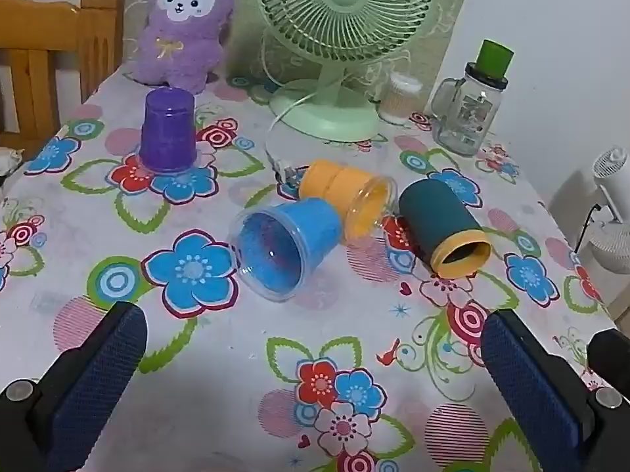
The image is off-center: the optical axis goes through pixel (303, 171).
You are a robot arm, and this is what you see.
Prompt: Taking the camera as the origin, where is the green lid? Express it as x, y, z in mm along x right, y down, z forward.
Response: (282, -200, 549)

